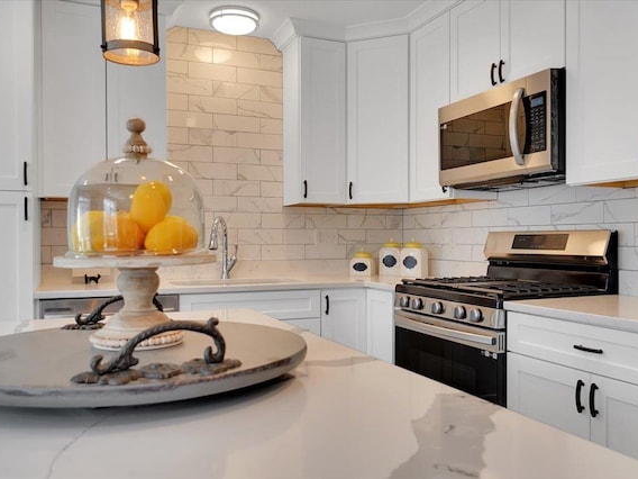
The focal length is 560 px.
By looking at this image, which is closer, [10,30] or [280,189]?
[10,30]

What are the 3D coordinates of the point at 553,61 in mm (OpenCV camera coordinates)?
(1022, -777, 2413)

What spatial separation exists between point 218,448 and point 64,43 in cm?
292

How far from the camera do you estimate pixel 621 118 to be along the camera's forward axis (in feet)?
6.89

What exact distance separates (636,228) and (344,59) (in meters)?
2.06

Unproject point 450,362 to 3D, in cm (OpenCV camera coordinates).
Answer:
(59, 55, 247)

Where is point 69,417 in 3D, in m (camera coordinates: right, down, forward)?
(-0.34, 0.24, 0.75)

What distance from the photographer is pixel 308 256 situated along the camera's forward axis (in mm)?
3890

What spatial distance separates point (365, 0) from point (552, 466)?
121 inches

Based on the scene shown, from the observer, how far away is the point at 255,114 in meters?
3.76

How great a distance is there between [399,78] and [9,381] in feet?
10.2

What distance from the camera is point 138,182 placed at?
101 cm

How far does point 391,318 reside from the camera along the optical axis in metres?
3.13

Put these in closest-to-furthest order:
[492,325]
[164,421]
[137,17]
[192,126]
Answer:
[164,421] → [137,17] → [492,325] → [192,126]

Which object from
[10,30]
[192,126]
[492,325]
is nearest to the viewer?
[492,325]

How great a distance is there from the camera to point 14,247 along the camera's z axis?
2678 mm

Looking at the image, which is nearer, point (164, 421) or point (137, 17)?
point (164, 421)

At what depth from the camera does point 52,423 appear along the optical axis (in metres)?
0.73

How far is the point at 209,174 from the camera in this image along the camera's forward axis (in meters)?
3.63

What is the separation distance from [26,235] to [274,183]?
1614 mm

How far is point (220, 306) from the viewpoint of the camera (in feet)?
10.0

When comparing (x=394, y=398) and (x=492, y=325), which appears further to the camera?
(x=492, y=325)

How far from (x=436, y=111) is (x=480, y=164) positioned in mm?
567
